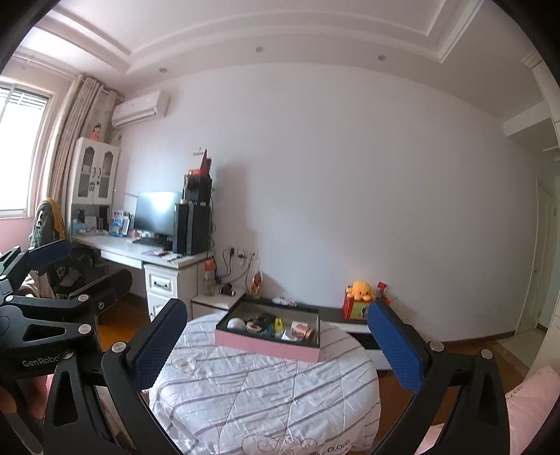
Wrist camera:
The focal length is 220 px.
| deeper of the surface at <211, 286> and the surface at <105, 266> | The surface at <105, 266> |
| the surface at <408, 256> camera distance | 1.50 m |
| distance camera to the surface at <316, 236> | 1.61 m |
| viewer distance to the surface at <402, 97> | 1.40 m |
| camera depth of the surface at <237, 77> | 1.63 m |
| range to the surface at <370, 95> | 1.45 m |
